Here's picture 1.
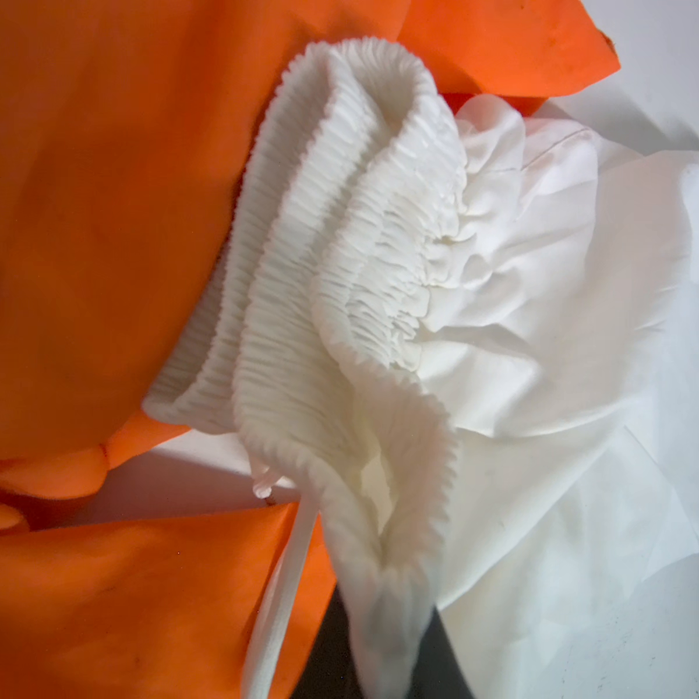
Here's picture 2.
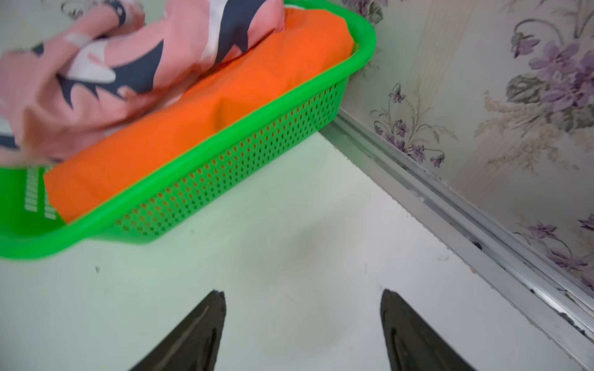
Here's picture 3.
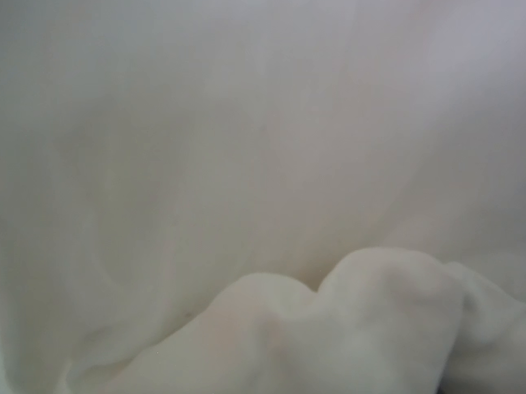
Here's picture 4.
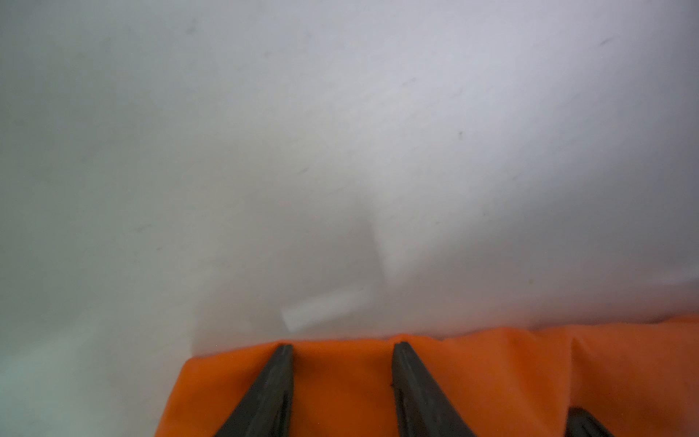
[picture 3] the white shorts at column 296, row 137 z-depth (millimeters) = 83
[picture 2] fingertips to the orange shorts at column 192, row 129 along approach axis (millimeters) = 122
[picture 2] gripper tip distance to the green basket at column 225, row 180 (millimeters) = 159
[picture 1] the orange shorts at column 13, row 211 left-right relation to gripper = left
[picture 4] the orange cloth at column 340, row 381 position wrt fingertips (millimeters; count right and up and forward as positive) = [-2, -4, -7]
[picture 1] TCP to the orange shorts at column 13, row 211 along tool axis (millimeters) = 13
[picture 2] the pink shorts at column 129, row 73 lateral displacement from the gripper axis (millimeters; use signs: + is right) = -146
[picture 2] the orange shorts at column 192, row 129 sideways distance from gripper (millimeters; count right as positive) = -94
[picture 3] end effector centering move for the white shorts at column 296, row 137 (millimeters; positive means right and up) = [-2, 69]
